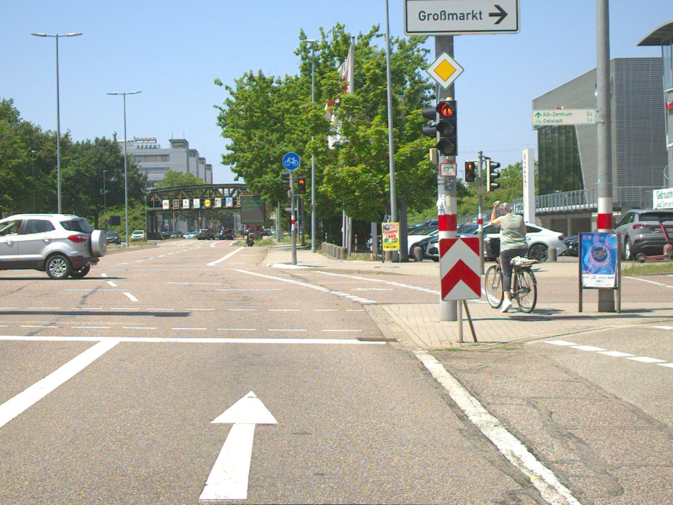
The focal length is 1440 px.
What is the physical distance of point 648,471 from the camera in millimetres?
9231

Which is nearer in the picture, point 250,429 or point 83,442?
point 83,442

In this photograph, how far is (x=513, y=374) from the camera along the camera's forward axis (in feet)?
47.9

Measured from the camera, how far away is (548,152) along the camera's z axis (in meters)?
56.9

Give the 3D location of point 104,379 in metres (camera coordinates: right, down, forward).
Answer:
(-2.21, 1.20, 13.74)

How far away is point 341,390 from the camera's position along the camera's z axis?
42.8 ft

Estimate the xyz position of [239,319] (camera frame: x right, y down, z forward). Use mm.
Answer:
(-1461, 996, 21571)

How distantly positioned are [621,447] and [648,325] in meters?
10.8

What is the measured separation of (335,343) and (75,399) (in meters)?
6.17

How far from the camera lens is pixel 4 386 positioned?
13020 millimetres

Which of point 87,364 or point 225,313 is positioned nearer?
point 87,364

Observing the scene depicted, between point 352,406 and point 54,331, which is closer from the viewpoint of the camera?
point 352,406

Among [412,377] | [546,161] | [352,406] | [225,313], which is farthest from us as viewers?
[546,161]

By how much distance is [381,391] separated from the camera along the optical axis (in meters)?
13.1

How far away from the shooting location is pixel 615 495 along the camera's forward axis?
8.43m

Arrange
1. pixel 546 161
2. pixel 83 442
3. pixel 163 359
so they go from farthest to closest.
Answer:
pixel 546 161 > pixel 163 359 > pixel 83 442

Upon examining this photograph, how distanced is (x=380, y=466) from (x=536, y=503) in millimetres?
1501

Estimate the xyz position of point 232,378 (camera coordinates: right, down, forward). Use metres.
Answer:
(-1.01, 1.21, 13.98)

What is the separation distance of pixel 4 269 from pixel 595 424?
1065 inches

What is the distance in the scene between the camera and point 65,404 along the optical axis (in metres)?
11.8

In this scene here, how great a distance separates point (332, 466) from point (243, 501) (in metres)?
1.29

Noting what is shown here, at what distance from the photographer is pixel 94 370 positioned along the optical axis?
47.7 feet

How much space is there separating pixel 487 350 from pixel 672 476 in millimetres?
7899
